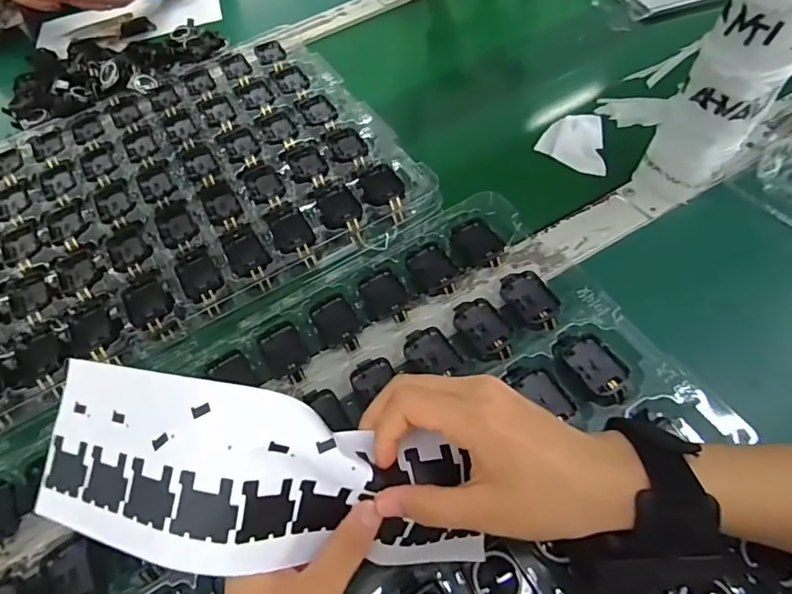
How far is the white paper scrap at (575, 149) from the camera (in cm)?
51.5
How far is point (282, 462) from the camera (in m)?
0.236
